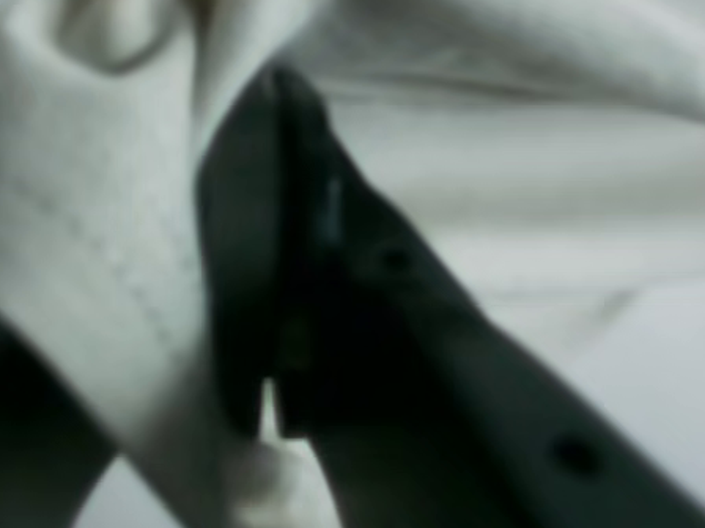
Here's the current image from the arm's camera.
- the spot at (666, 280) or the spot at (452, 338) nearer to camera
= spot at (452, 338)
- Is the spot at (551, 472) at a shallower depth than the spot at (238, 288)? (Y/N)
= Y.
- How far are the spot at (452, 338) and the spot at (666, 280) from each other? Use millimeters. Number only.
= 378
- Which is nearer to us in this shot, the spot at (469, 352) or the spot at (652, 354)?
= spot at (469, 352)
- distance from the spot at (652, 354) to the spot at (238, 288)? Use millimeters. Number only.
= 357
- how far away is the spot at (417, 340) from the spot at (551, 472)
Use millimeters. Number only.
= 18
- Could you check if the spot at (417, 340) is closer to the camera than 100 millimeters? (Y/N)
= Y.
